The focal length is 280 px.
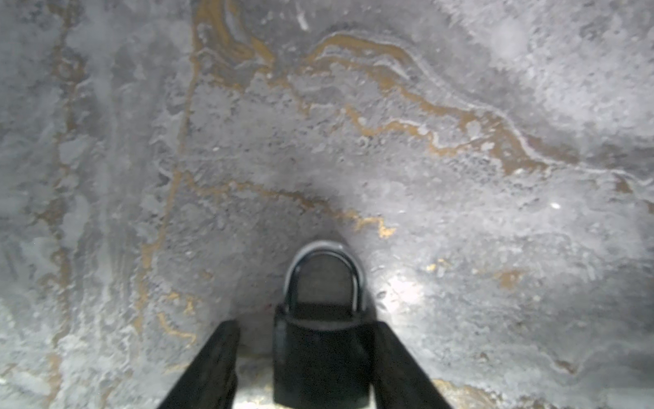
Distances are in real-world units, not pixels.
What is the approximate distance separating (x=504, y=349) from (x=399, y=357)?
0.174 ft

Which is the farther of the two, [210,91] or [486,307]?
[486,307]

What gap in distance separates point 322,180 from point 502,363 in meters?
0.089

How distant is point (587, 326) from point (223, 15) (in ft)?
0.522

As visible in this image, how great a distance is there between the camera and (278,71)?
0.085m

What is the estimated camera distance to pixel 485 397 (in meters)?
0.111

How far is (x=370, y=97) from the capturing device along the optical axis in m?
0.089

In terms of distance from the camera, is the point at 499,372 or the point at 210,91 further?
the point at 499,372

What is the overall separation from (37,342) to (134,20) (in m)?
0.108

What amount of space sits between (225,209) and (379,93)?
62mm

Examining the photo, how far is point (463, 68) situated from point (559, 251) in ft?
0.222

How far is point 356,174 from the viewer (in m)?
0.093

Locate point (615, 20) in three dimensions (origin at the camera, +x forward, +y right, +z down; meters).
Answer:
(0.092, 0.092, -0.055)

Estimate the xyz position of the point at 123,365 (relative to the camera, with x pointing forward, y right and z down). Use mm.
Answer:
(96, -72, 53)

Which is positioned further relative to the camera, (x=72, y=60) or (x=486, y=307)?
(x=486, y=307)

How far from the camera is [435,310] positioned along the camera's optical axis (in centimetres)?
10.3

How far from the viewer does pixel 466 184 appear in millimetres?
97

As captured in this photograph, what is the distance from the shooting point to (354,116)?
0.294 feet

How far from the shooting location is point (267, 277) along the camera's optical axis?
96 millimetres

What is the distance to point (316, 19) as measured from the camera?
0.274ft

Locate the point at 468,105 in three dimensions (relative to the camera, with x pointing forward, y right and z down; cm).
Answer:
(9.3, 4.6, -3.0)
